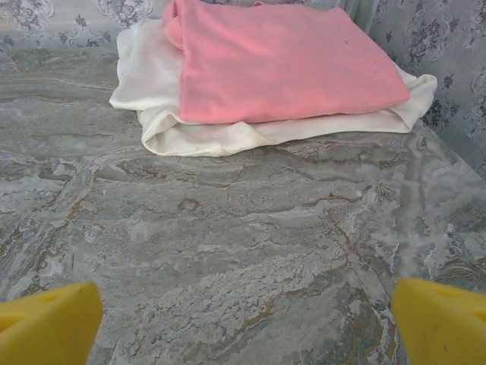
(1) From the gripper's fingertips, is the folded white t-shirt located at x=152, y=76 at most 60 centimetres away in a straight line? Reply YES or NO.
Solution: YES
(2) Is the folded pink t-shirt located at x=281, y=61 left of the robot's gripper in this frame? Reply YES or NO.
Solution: NO
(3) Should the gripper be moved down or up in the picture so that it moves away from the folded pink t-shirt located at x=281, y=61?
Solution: down
